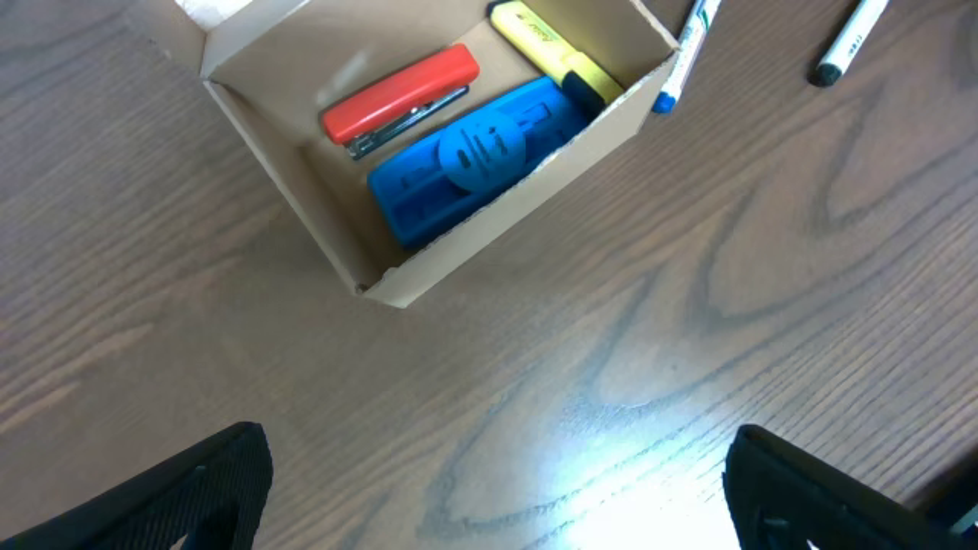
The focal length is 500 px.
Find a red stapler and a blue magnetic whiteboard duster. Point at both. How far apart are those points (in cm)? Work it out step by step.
Red stapler: pixel (402, 100), depth ≈ 30.3 cm
Blue magnetic whiteboard duster: pixel (446, 176), depth ≈ 30.2 cm
Gap in the image plane ≈ 5.5 cm
Depth gap = 30.3 - 30.2 = 0.1 cm
Total distance = sqrt(gap in the image plane^2 + depth gap^2) = sqrt(5.5^2 + 0.1^2) = 5.5 cm
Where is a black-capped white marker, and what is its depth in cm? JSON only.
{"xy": [847, 45], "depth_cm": 31.2}
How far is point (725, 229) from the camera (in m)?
0.317
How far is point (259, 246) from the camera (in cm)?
33.3
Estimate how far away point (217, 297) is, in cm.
33.0
